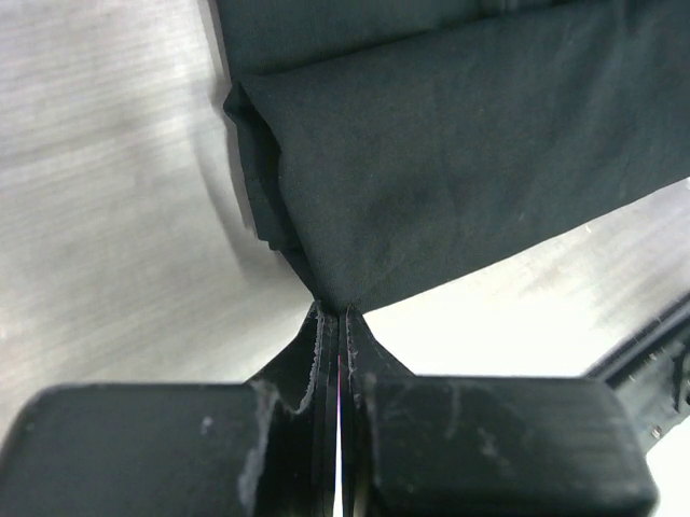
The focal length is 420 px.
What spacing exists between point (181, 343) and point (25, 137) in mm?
76

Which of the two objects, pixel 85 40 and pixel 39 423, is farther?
pixel 85 40

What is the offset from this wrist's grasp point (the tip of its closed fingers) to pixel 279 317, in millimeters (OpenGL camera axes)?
(-22, -3, -14)

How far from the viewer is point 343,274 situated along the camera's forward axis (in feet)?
0.52

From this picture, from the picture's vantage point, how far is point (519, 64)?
0.602ft

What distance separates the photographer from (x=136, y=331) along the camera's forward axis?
13.8cm

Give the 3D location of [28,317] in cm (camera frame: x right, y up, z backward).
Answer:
(-9.3, -1.6, -12.2)

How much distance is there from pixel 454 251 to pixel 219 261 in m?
0.10

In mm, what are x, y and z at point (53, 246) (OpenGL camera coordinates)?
(-84, 4, -121)

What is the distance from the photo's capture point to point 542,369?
0.26 meters

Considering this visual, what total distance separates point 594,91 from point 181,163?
0.655 feet

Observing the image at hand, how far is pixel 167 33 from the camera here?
0.395 ft

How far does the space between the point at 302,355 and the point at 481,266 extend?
0.444 ft

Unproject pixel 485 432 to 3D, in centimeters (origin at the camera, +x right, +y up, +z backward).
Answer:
(1.0, -1.3, -3.2)

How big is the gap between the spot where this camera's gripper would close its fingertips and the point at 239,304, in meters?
0.04

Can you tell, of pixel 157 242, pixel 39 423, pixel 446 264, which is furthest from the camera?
pixel 446 264

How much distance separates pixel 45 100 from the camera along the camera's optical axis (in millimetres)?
111

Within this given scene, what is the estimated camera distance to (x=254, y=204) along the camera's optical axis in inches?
5.69

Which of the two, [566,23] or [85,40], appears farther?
[566,23]

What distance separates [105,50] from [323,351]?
10.1 centimetres

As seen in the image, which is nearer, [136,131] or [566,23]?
[136,131]

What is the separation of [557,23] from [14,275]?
0.23 m

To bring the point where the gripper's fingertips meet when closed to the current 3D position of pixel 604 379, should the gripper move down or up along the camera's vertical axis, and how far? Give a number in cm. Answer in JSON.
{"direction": "down", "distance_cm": 7.0}

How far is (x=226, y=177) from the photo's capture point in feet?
0.46

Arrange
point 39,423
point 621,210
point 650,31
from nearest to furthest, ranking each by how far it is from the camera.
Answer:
point 39,423 → point 650,31 → point 621,210

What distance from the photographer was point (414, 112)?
16.5 centimetres

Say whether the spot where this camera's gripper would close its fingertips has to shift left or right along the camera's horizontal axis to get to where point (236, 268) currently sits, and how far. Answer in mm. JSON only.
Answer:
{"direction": "left", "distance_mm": 35}
